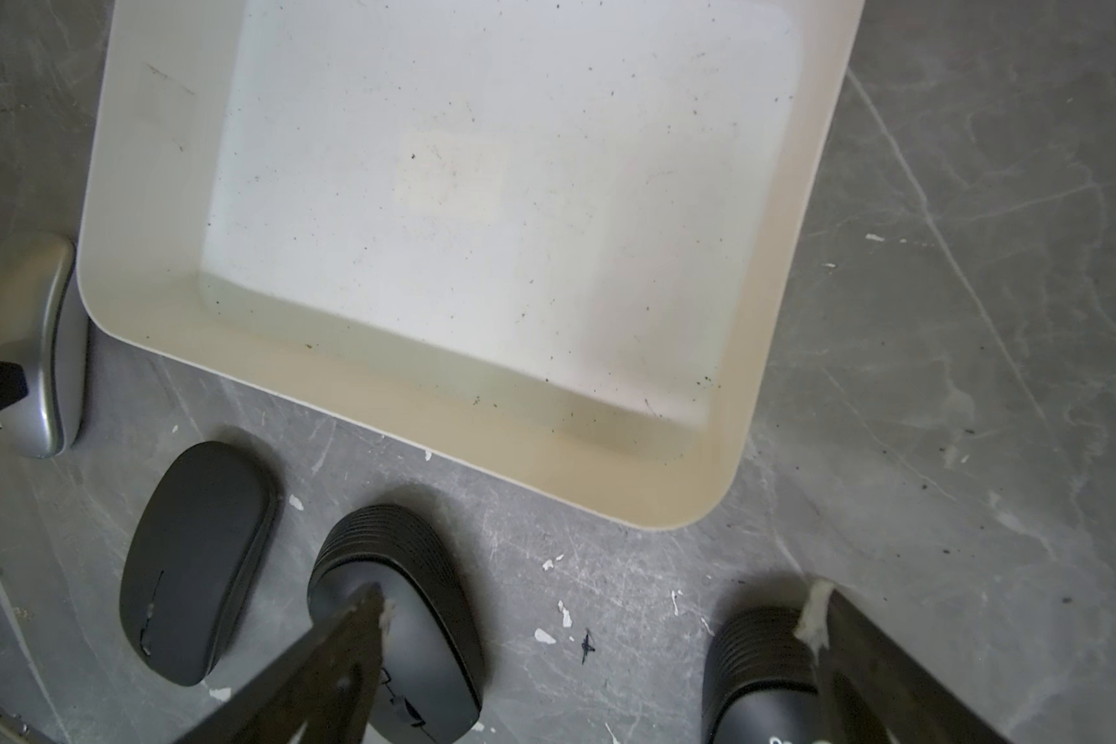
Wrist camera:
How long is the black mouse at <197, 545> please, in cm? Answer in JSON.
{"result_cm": 10.5}
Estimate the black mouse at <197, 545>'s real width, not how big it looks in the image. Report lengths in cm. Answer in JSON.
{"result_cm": 6.2}
